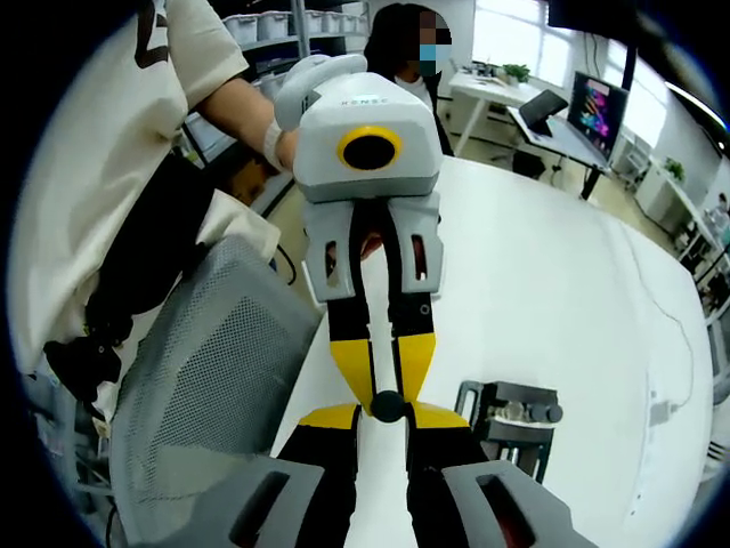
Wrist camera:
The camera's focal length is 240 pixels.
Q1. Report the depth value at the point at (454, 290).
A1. The distance between the lens and the point at (454, 290) is 312 mm.

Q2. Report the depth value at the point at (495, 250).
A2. The distance between the lens and the point at (495, 250) is 346 mm.

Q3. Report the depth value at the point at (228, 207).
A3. The distance between the lens and the point at (228, 207) is 205 mm.

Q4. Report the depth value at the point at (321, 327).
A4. The distance between the lens and the point at (321, 327) is 293 mm.

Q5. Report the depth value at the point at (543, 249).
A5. The distance between the lens and the point at (543, 249) is 346 mm.

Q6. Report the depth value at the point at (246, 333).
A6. The distance between the lens and the point at (246, 333) is 240 mm.

